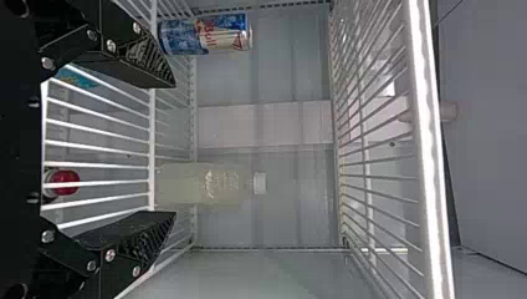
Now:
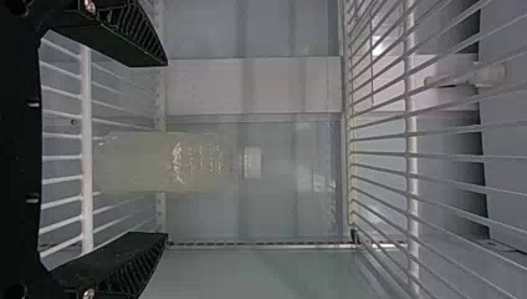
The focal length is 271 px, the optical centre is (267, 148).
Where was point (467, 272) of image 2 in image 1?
[389, 250]
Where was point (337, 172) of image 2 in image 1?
[331, 191]
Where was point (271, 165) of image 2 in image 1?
[279, 186]
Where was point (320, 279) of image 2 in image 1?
[311, 270]
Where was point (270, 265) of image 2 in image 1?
[275, 262]
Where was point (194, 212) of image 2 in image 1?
[219, 224]
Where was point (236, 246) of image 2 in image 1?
[251, 249]
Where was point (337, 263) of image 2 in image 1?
[327, 261]
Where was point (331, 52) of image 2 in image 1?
[324, 97]
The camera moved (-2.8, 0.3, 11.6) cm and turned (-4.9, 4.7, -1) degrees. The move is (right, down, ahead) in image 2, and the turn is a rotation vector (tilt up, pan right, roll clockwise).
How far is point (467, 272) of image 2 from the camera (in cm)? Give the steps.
In image 1: (389, 250)
Lens distortion: small
Without the rotation = (389, 250) rotated by (4.9, -4.7, 1) degrees = (359, 223)
Parallax in x = 359 − 467 = -108 px
Pixels from centre = 359 − 267 = 92 px
Depth = (focal length × move right − pixels from centre × move ahead) ÷ parallax = (271 × (-2.8) − 92 × 11.6) ÷ (-108) = (-758.8 − 1067.2) ÷ (-108) = -1826 ÷ (-108) = 16.9 cm
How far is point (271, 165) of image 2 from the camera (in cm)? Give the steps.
In image 1: (279, 186)
Lens distortion: small
Without the rotation = (279, 186) rotated by (4.9, -4.7, 1) degrees = (256, 163)
Parallax in x = 256 − 271 = -15 px
Pixels from centre = 256 − 267 = -11 px
Depth = (focal length × move right − pixels from centre × move ahead) ÷ parallax = (271 × (-2.8) − (-11) × 11.6) ÷ (-15) = (-758.8 − (-127.6)) ÷ (-15) = -631.2 ÷ (-15) = 42.1 cm
